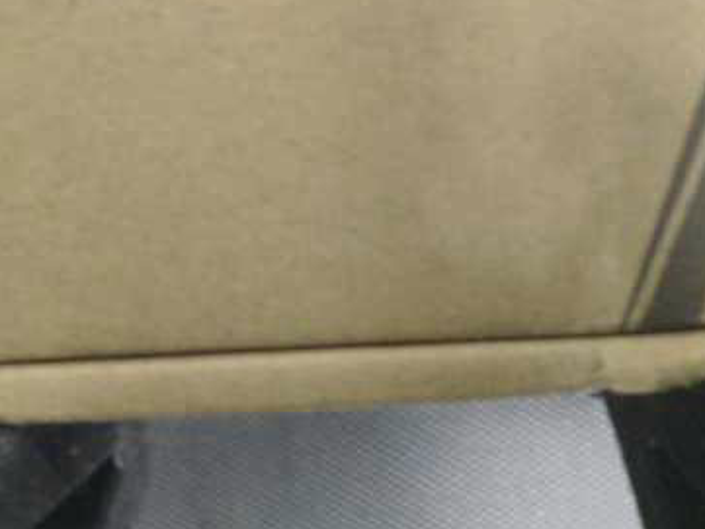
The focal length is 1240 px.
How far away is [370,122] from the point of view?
92 millimetres

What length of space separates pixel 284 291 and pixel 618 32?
34 millimetres

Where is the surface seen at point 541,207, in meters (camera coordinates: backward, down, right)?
(-0.109, -0.005, 0.017)

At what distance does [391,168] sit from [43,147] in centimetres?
2.6

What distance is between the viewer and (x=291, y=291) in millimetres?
104

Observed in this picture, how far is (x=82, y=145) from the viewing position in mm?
93

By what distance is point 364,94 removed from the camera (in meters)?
0.092

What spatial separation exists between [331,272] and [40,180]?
2.4 cm

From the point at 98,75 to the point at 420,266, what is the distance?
0.109ft

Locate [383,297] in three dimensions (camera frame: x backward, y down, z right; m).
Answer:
(-0.110, 0.003, 0.003)

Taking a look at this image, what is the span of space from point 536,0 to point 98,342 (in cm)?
4.9

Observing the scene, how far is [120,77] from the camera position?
0.302 feet

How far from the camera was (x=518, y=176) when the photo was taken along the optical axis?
0.348 feet

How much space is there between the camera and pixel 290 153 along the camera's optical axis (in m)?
0.093

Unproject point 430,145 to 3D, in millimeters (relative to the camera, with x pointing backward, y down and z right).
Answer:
(-96, -9, 6)

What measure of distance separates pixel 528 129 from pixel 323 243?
18 millimetres

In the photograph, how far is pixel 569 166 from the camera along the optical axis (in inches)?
4.20

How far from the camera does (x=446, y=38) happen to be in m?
0.091
